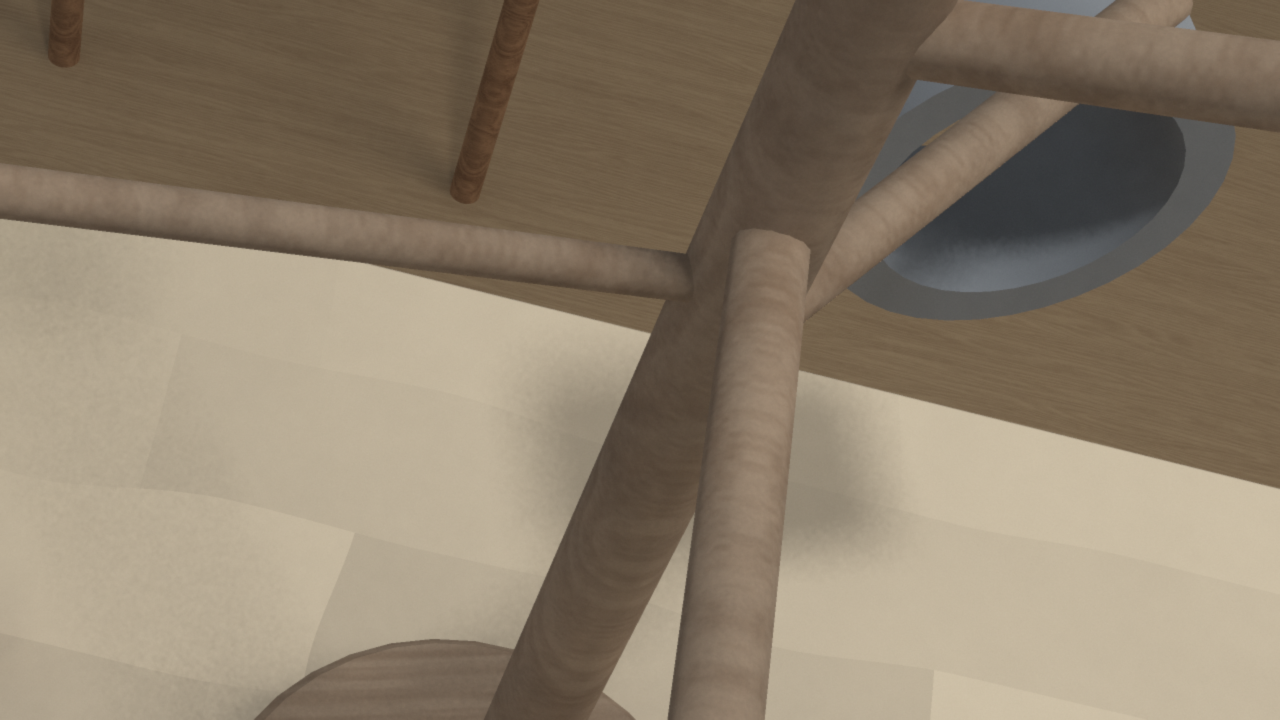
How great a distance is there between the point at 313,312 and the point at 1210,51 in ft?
1.433

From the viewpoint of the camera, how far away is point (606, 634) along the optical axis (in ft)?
1.547

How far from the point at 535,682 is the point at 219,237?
0.174 meters

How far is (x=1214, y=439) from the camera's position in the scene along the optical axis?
2073mm

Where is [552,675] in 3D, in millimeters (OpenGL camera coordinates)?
(-19, -70, -488)

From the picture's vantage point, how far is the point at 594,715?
0.633 m

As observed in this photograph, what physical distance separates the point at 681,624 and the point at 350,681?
1.051ft

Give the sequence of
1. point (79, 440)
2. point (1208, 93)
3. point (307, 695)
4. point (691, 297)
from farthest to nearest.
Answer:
point (79, 440) → point (307, 695) → point (691, 297) → point (1208, 93)

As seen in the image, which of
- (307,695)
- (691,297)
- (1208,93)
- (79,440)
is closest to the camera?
(1208,93)

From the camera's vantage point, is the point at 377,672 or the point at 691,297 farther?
the point at 377,672

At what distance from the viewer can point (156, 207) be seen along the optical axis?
34.6 cm

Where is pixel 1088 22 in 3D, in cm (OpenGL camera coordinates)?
(6.6, 5.0, -32.4)

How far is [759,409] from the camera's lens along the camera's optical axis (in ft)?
1.109

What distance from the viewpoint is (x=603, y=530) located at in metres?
0.443

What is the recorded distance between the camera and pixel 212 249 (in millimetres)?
713

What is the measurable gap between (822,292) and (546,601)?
0.335 feet

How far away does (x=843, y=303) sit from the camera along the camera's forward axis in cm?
205.4

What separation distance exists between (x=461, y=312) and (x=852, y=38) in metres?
0.406

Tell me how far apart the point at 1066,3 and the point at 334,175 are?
154.7 cm

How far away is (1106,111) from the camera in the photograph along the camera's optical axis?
559 millimetres

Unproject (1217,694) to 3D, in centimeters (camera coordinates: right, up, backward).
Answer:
(18.6, -10.8, -71.1)

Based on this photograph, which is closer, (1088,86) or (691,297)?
(1088,86)

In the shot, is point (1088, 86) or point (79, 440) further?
point (79, 440)
